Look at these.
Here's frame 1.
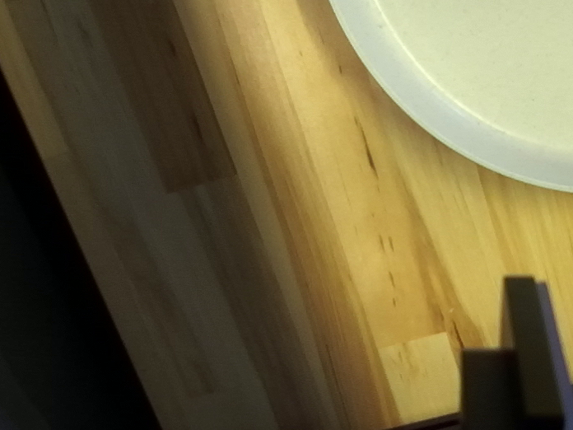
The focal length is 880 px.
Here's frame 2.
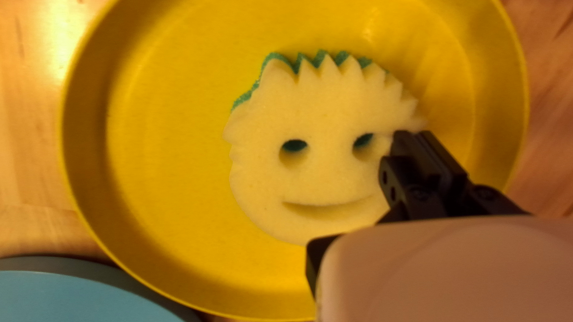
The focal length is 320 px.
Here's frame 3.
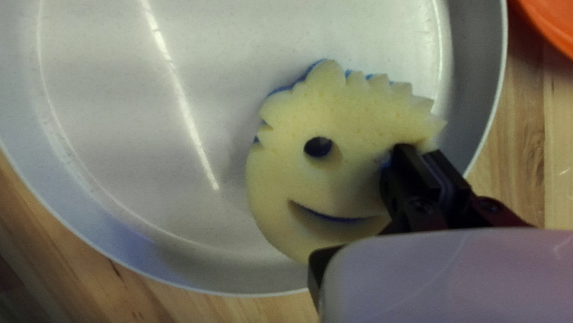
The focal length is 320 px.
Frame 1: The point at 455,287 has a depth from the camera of 40.3 cm.
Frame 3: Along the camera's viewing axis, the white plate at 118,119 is 17.4 cm out.
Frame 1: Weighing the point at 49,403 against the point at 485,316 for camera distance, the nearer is the point at 485,316.
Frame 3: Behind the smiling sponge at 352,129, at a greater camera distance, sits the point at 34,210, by 4.8 cm.
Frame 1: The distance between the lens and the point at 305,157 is 40.1 cm.
